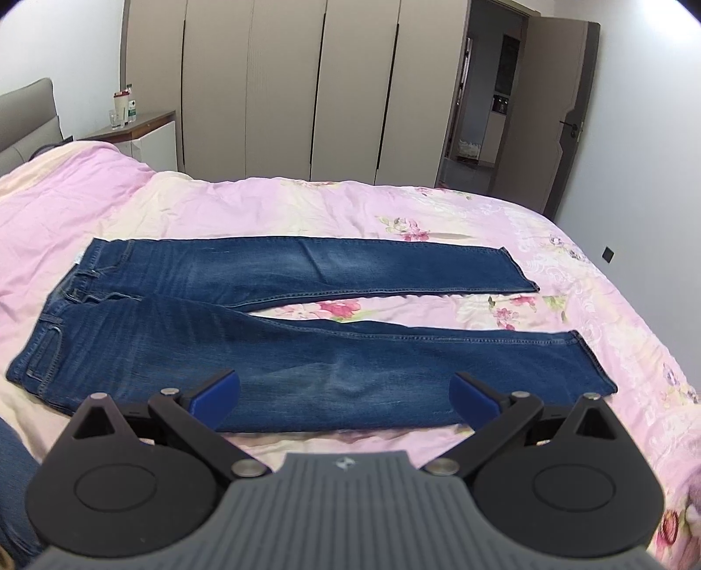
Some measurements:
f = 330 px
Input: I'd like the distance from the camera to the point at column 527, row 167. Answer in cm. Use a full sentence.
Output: From the viewpoint of this photo, the point at column 527, row 167 is 224.3cm away.
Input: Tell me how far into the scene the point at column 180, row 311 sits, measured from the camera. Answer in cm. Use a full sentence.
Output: The point at column 180, row 311 sits 44.0cm from the camera.
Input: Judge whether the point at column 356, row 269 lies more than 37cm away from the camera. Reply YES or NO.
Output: YES.
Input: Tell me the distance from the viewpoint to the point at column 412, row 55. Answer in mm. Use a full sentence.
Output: In this image, the depth of the point at column 412, row 55 is roughly 1528mm.
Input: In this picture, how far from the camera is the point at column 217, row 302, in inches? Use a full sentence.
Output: The z-distance from the camera to the point at column 217, row 302 is 20.0in.
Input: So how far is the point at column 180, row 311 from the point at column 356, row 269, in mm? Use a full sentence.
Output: The point at column 356, row 269 lies at a distance from the point at column 180, row 311 of about 322mm.
